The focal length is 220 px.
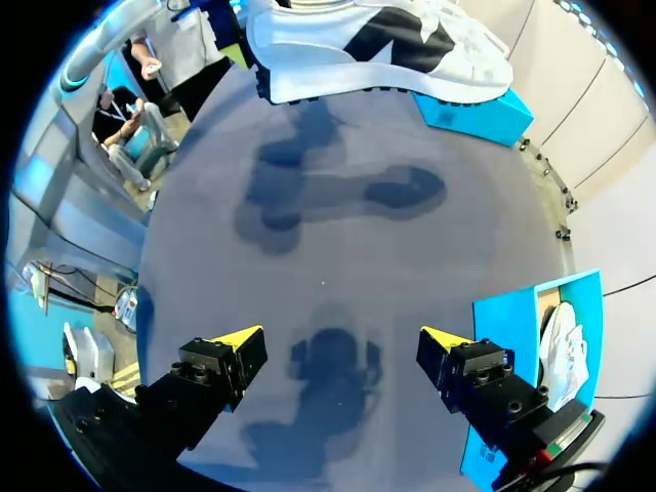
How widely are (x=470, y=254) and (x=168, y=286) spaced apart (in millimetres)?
552

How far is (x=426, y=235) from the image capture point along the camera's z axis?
0.342 metres

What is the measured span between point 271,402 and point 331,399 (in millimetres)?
93

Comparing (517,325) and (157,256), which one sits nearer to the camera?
(517,325)

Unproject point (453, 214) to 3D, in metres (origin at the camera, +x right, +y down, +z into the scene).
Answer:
(0.205, -0.069, 0.356)

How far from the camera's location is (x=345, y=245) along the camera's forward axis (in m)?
0.333

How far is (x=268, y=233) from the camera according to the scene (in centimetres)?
33.5

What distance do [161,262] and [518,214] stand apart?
2.504ft

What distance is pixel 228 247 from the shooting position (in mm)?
326

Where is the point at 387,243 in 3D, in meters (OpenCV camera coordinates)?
(0.072, -0.014, 0.335)

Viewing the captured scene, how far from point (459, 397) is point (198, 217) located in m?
0.443

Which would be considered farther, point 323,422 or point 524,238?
point 524,238

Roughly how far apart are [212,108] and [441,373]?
749 mm

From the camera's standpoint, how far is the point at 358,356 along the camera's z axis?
0.284m

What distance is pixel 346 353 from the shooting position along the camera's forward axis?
285mm

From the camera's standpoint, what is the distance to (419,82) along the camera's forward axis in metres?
0.139

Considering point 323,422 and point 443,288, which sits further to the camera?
point 443,288

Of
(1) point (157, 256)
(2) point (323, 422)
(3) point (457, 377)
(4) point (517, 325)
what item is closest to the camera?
(3) point (457, 377)

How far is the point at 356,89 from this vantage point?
0.485ft

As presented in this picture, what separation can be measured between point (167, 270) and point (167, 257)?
2.5 cm

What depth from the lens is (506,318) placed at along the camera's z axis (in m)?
0.295

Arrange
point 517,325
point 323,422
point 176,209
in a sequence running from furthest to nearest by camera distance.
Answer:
point 176,209 > point 517,325 > point 323,422

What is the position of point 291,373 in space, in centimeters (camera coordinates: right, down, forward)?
(-7.3, 17.6, 27.2)
